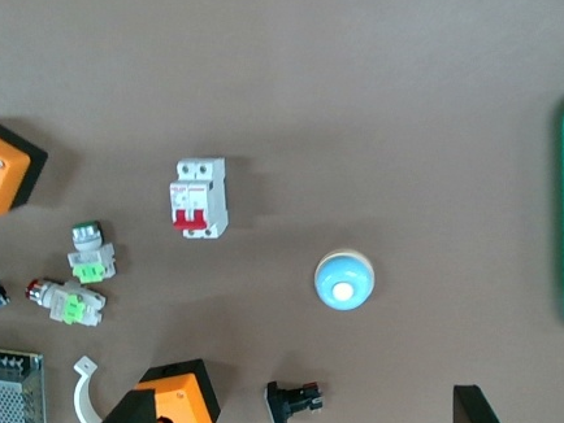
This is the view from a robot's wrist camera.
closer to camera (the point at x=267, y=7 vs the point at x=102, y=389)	point at x=267, y=7
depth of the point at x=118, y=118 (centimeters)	55.0
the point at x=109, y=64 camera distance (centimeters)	53.6
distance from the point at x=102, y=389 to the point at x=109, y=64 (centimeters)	39.0
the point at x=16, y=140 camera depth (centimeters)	56.2
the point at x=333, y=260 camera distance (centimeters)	53.1
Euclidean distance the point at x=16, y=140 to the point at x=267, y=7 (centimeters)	30.0
